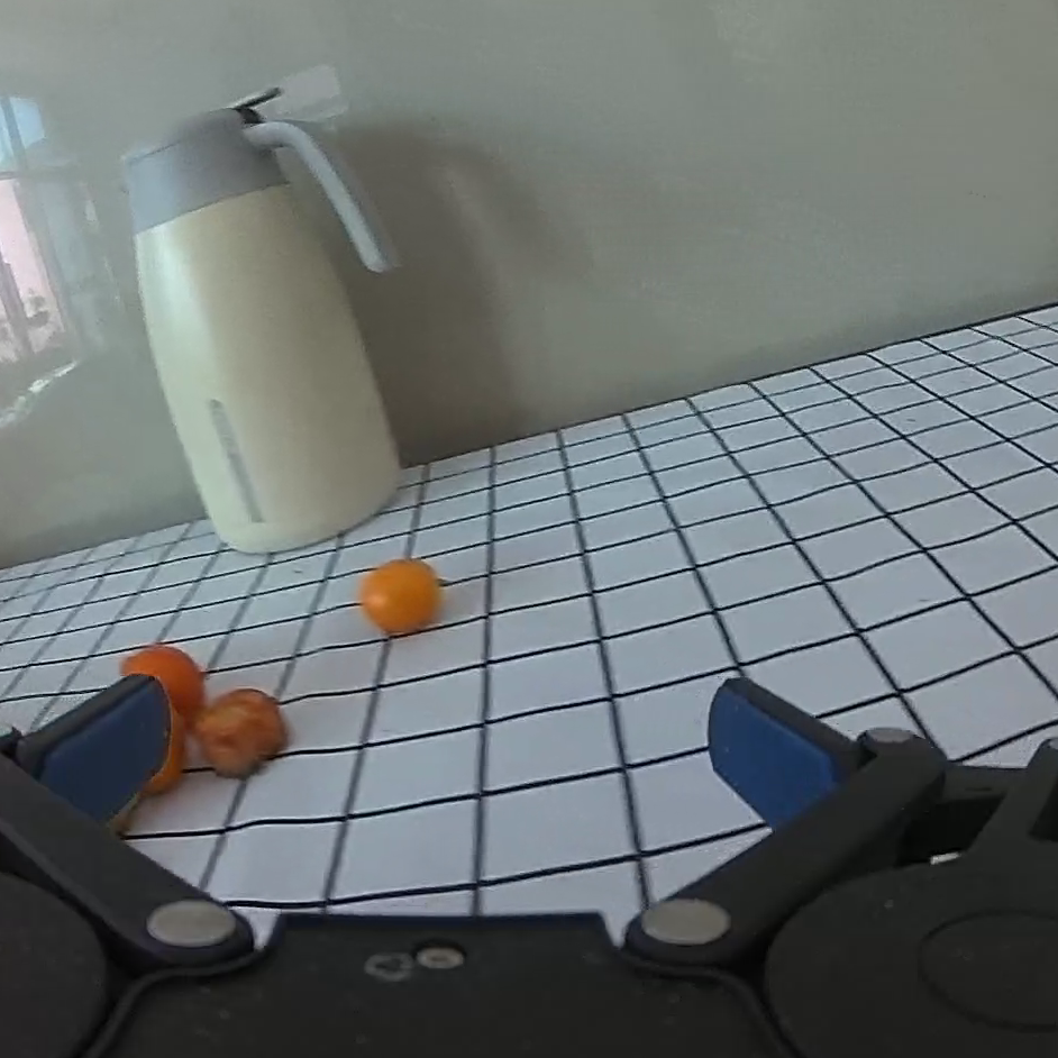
Could you work out how the cream thermos jug at (x=258, y=349) must move to reach the orange at (x=402, y=593), in terms of the camera's left/right, up/down and forward/back? I need it in centimetres. No need to be exact. Count left and down and forward as positive. Return JSON.
=> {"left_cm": -9, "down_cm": 13, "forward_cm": -11}
Is the orange at (x=402, y=593) over 8 centimeters across? Return JSON.
=> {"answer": false}
